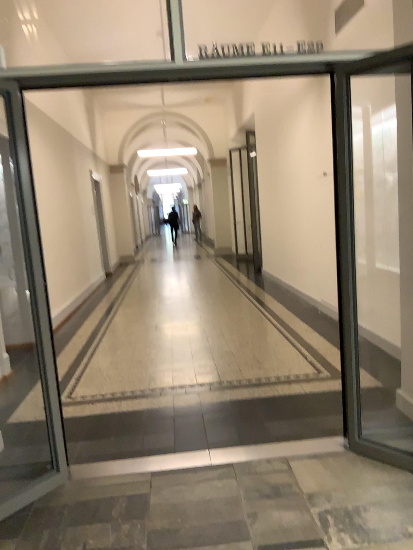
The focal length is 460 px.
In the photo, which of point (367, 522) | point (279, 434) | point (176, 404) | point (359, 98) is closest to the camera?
point (367, 522)

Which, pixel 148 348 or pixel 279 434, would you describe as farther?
pixel 148 348

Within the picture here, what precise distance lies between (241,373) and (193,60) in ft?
8.20

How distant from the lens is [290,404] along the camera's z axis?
3.24 m

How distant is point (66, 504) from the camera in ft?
7.55

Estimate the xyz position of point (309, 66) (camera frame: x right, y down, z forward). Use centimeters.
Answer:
(53, -108, 239)

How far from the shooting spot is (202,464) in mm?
2572

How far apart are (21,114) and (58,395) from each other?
4.97 ft

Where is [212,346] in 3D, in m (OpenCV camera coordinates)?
(0.06, 0.74, 4.69)

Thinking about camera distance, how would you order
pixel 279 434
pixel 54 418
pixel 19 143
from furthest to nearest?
pixel 279 434
pixel 54 418
pixel 19 143

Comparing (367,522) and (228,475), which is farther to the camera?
(228,475)

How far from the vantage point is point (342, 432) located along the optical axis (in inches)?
105

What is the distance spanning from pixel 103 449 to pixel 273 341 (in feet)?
7.71

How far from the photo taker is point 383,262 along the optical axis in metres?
4.32

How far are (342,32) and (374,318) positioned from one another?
2890mm

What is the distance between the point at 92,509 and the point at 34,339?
899 mm

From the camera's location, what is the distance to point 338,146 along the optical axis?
2412mm

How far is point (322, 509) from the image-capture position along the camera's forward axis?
213 cm

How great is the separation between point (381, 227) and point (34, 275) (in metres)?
3.22

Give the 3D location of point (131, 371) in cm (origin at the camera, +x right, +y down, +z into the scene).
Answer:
(-69, 89, 415)

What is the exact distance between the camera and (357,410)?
8.48ft

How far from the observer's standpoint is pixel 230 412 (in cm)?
319

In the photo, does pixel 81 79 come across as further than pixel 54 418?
No
